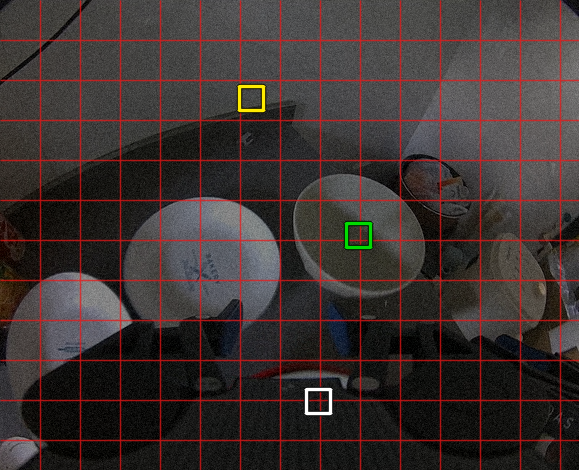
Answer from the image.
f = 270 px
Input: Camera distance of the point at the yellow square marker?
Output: 39.5 centimeters, roughly.
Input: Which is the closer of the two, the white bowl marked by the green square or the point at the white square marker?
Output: Looks like the point at the white square marker.
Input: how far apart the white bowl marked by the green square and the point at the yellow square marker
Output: It comes to 27.5 centimeters.
